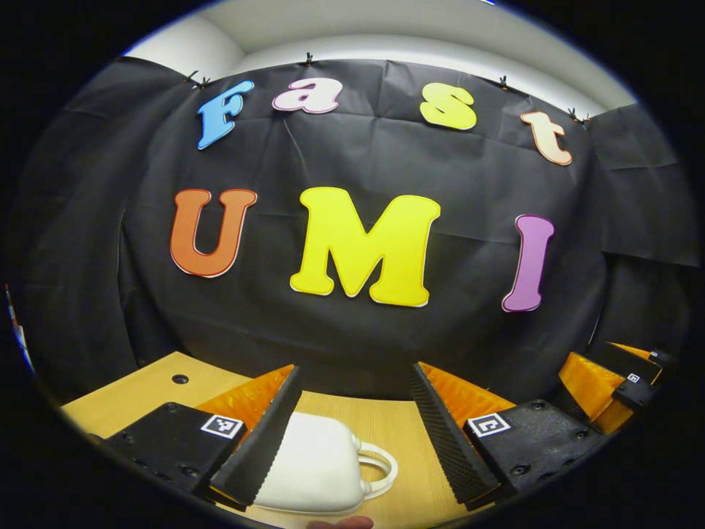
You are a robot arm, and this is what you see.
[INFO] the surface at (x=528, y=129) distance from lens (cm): 51.1
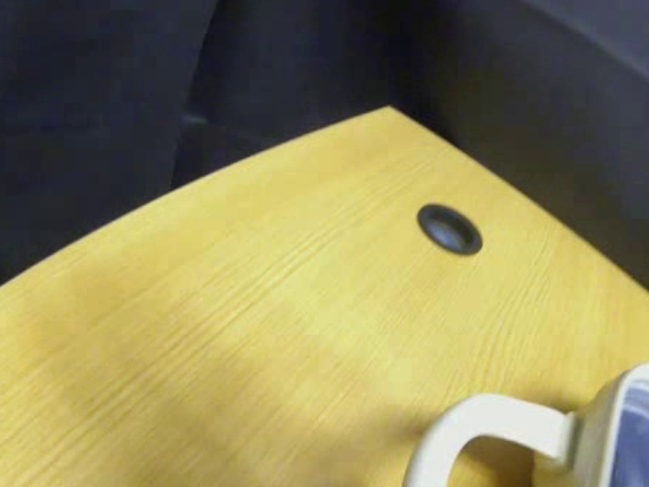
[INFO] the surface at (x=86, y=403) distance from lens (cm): 13.8
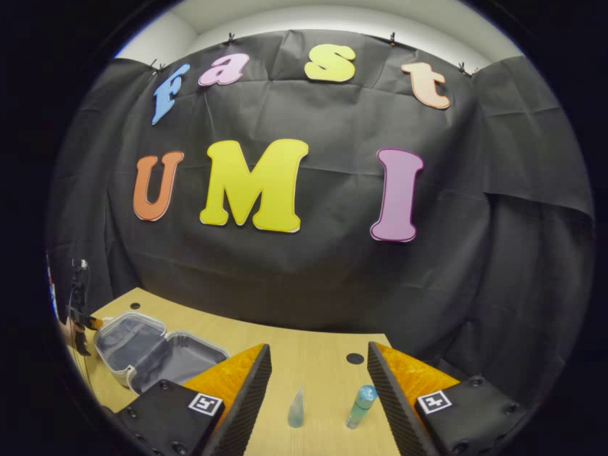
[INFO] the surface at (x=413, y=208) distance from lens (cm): 70.7
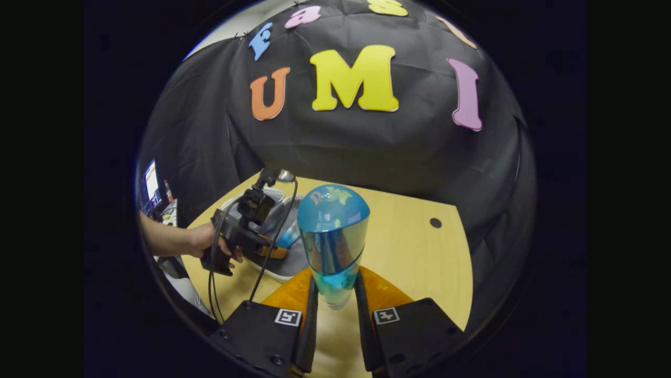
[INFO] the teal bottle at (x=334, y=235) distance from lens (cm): 7.2
